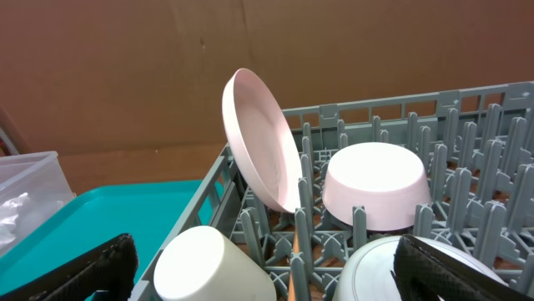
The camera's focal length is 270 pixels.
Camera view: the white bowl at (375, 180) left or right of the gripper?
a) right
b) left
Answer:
a) right
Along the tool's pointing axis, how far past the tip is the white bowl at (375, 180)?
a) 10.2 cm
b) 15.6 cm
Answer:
b) 15.6 cm
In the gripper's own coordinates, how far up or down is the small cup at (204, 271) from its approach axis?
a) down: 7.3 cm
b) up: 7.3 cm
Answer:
a) down: 7.3 cm
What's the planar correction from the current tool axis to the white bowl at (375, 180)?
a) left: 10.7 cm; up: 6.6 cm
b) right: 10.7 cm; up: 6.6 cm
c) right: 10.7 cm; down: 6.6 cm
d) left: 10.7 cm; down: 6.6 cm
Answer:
c) right: 10.7 cm; down: 6.6 cm
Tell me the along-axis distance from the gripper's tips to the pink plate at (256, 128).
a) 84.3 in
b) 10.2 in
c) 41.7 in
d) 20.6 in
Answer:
b) 10.2 in
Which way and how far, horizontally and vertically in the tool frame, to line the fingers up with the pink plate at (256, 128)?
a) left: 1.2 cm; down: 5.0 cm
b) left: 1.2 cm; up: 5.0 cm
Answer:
a) left: 1.2 cm; down: 5.0 cm
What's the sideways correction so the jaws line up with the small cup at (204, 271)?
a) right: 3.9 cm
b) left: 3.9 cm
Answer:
b) left: 3.9 cm
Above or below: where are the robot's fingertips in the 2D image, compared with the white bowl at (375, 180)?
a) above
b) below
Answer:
b) below
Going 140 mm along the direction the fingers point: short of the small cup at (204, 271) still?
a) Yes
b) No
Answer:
b) No
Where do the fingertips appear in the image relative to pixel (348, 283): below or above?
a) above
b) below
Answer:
a) above
